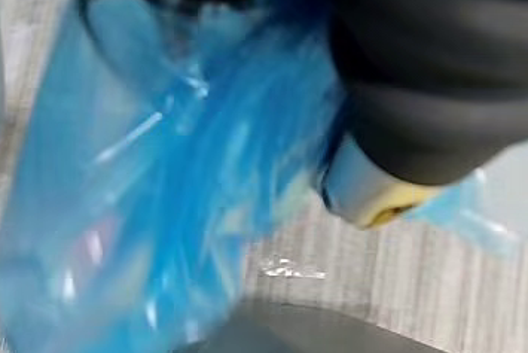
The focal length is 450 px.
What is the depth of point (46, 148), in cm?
9.3
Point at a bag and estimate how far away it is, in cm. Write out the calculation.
Location: (150, 206)
Edge pixels: (33, 115), (292, 192)
Apparent size = √((292 - 33)² + (192 - 115)²) = 270 px
Actual size ≈ 5.7 cm
Depth = focal length × actual size / apparent size = 450 × 5.7 / 270 = 9.5 cm
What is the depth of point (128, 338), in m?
0.11
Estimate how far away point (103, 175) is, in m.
0.10
